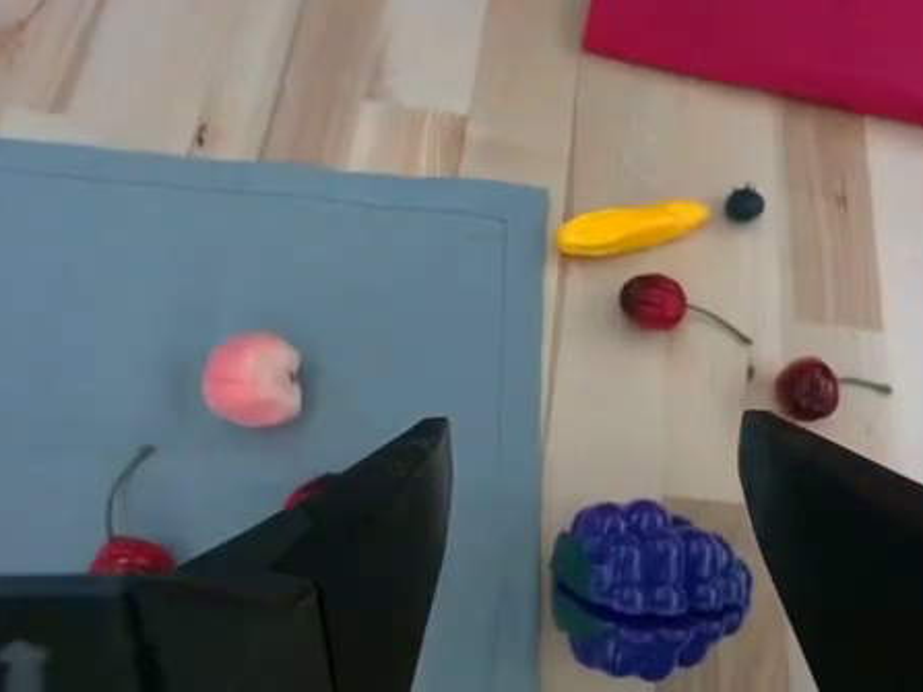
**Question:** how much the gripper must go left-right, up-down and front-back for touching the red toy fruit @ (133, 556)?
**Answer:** 12.8cm left, 7.5cm down and 6.4cm forward from the fingertips.

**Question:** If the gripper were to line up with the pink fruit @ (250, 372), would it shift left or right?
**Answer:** My answer: left.

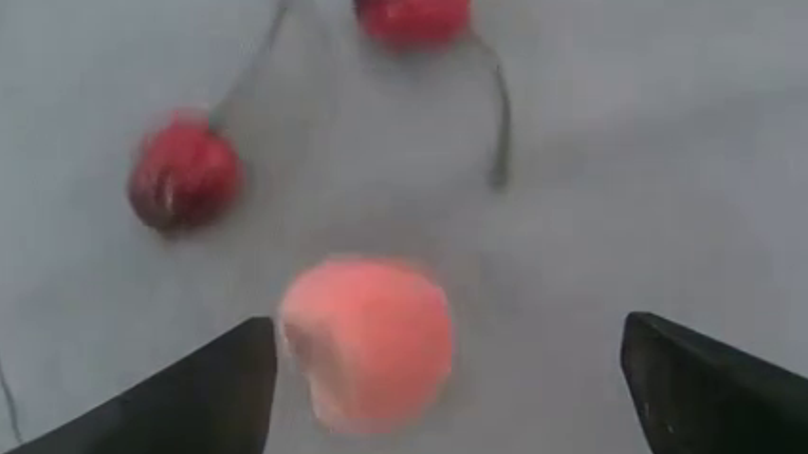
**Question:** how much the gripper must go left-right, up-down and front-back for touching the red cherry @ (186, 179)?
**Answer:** 4.9cm left, 2.4cm up and 1.5cm forward from the fingertips.

